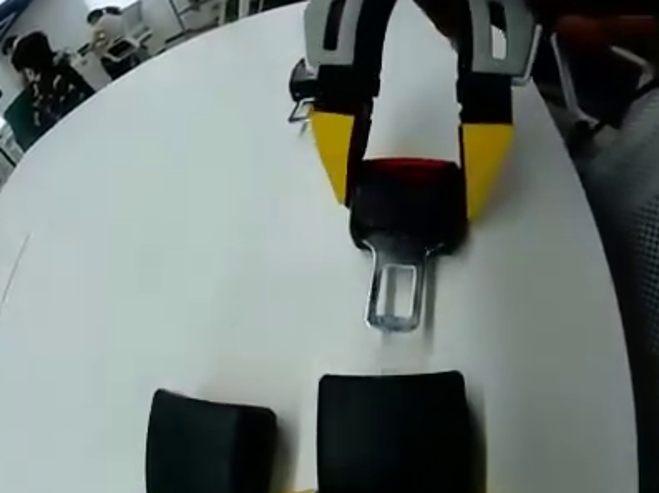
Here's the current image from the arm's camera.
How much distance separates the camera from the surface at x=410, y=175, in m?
0.159
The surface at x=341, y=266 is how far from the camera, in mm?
170
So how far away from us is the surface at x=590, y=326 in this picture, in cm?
12.1
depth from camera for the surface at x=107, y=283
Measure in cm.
21.7
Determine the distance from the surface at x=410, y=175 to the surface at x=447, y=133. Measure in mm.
71
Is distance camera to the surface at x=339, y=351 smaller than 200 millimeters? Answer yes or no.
yes
